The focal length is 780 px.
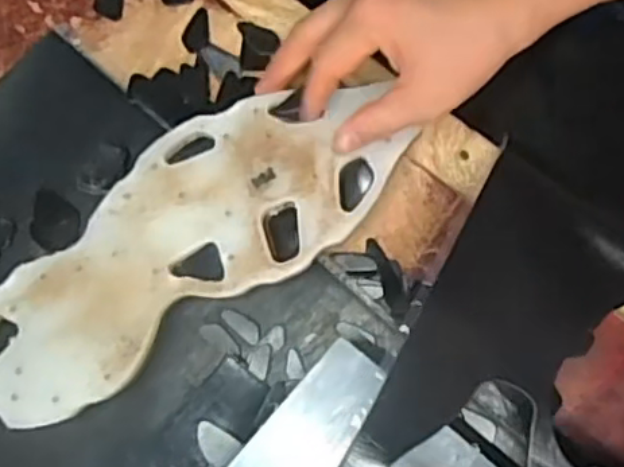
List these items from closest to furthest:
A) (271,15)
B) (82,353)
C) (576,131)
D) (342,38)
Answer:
1. (342,38)
2. (82,353)
3. (271,15)
4. (576,131)

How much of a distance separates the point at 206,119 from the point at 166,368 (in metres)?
0.14

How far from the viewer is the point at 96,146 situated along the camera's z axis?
0.47m

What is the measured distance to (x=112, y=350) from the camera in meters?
0.43

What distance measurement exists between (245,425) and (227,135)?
15.9cm

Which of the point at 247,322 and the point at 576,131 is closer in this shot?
the point at 247,322

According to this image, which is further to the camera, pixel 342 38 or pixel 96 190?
pixel 96 190

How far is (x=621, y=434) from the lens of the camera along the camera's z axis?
0.42 meters

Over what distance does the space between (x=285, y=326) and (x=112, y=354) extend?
0.296 ft

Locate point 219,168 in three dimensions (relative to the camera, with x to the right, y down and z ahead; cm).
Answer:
(-4.9, -3.5, 44.1)

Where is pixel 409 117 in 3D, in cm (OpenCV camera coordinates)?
(5.0, -5.9, 39.4)

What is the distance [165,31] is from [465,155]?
19.9 cm

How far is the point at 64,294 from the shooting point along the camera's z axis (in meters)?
0.44

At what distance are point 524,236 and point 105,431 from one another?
0.26 metres

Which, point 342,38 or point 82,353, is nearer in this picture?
point 342,38

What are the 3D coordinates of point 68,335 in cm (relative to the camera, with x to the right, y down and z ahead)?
(-12.5, 5.4, 43.2)

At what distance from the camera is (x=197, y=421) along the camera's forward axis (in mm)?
434

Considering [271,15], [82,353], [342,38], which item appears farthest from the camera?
[271,15]

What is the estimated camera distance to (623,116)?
4.295 feet

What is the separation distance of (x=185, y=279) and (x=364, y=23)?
0.540 ft

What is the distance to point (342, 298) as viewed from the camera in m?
0.44

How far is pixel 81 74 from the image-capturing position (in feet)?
1.59

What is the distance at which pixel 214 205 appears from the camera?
1.435 ft
